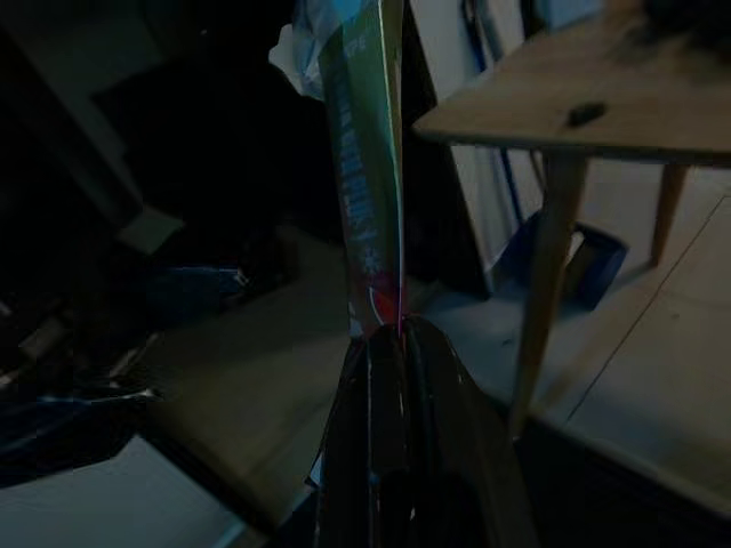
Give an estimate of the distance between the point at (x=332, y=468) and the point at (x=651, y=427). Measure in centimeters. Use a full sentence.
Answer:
From the point at (x=332, y=468) to the point at (x=651, y=427) it is 100.5 cm.
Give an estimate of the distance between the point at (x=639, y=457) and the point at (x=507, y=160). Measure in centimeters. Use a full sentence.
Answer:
From the point at (x=639, y=457) to the point at (x=507, y=160) it is 67.1 cm.
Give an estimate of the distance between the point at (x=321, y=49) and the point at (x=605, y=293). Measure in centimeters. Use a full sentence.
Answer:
From the point at (x=321, y=49) to the point at (x=605, y=293) it is 121.6 cm.
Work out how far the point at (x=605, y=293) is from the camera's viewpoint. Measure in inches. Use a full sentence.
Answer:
The camera sees the point at (x=605, y=293) at a depth of 45.4 in.
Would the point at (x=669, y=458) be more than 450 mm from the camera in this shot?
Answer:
yes
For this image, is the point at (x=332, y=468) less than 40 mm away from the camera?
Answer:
no
